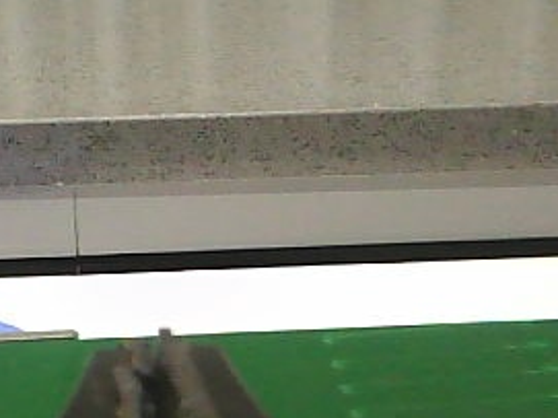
Q1. How far back from the lens is pixel (60,359)?
[a] 21.2 cm
[b] 36.4 cm
A1. b

Q2. What's the distance to pixel (256,307) from the camera position?
[a] 87.9 cm
[b] 53.3 cm
A2. b

Q3. Of pixel (233,359) and pixel (163,410), which has the smaller depth?
[a] pixel (163,410)
[b] pixel (233,359)
A3. a

Q4. Work out whether pixel (112,363) or pixel (377,153) is the more distant one.
[a] pixel (112,363)
[b] pixel (377,153)
A4. b

Q5. Pixel (118,254) closer than 100 cm to the lens?
[a] No
[b] Yes
A5. b

Q6. Tell me how far it is between pixel (377,153) and pixel (118,254).
[a] 15.7 cm
[b] 28.6 cm
[c] 8.6 cm
A6. a

